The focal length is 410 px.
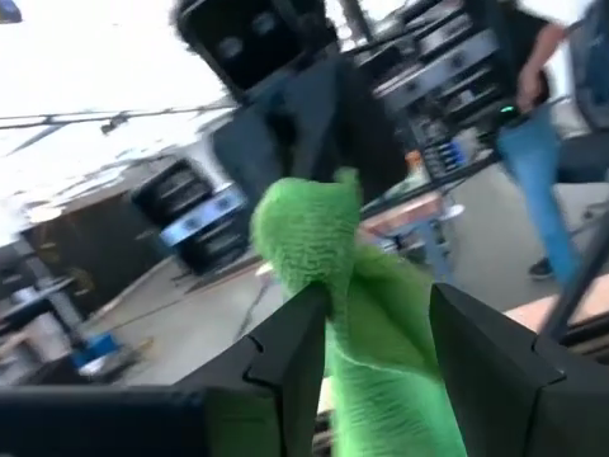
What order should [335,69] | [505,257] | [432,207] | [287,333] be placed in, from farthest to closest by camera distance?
[505,257]
[432,207]
[335,69]
[287,333]

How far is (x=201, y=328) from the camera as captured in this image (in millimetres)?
3761

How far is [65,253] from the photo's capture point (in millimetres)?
4221

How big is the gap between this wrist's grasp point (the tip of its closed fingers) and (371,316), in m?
0.011

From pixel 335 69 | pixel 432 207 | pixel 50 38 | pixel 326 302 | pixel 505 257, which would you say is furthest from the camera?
pixel 50 38

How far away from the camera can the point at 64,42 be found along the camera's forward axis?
3.816 m

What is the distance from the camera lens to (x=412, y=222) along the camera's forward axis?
4.806ft

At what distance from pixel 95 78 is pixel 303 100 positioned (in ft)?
14.860

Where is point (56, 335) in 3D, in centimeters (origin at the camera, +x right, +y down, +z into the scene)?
(-205.9, 89.7, 362.5)

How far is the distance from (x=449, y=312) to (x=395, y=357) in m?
0.031

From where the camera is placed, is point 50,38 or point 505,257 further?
point 50,38

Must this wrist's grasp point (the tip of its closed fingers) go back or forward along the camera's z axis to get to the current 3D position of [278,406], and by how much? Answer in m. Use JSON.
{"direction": "back", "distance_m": 0.049}

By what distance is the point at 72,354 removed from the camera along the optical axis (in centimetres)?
361.6

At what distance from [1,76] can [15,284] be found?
5.957 ft

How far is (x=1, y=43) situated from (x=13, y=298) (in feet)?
7.064

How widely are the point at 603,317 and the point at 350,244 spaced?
0.564 meters

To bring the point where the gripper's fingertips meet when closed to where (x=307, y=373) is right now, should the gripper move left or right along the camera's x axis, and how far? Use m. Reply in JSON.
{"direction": "left", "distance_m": 0.021}

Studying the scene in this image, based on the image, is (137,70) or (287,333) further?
(137,70)

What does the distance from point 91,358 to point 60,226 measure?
1.391m

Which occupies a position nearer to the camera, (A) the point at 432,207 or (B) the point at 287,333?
(B) the point at 287,333

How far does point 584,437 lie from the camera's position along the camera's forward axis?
0.152ft

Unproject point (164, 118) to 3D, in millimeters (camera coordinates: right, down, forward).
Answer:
(-1420, -1123, 4367)

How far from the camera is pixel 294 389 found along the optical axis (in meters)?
0.068

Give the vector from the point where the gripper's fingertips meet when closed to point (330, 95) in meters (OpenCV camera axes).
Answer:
(-0.010, -0.076, 0.065)

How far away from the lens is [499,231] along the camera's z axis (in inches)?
104.10

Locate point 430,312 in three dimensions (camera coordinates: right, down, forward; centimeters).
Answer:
(3.3, 2.2, 10.4)

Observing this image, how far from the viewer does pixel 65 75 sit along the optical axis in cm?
396.7
